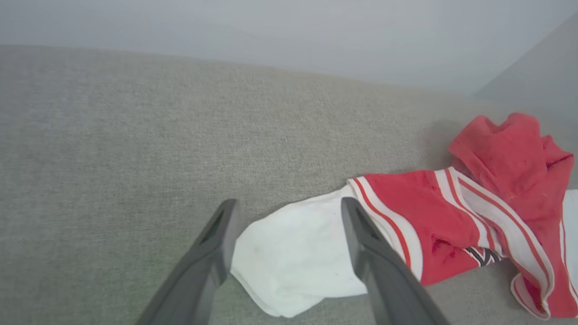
Relative to the camera, is point <264, 79> farther off than point <188, 225>? (yes/no)
Yes
Estimate the camera's range to point <181, 135>. (in m) Digits only.
0.231
In this picture, how far from the camera is point <188, 215> (m)? Digits only.
0.201
Estimate the camera's range to point <119, 285>. (in m) Digits only.
0.171
